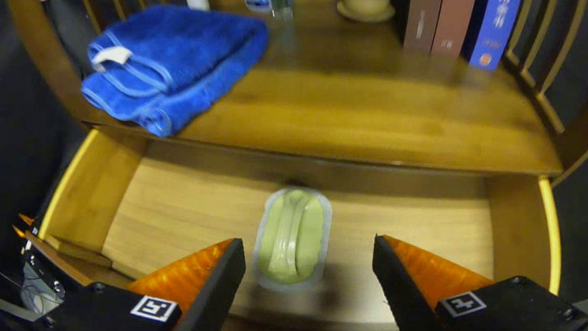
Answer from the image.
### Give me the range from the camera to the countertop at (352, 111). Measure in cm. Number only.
22.8

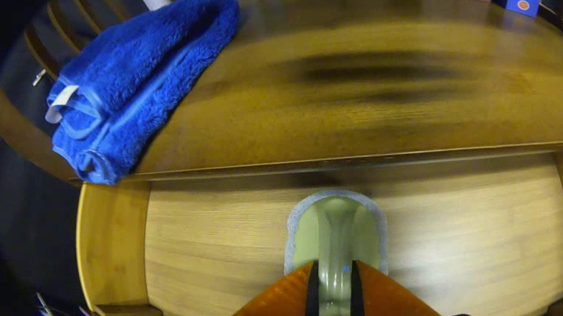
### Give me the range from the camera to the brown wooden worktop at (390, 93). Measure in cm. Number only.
10.1

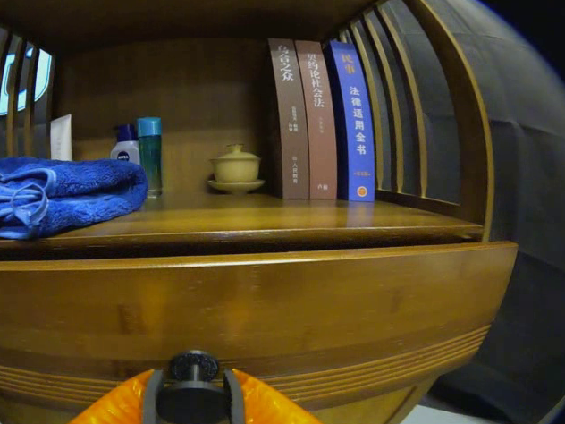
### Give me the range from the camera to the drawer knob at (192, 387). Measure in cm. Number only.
9.3

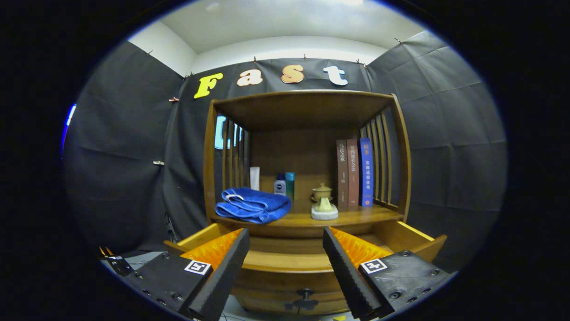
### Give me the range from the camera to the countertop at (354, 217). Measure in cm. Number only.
35.2

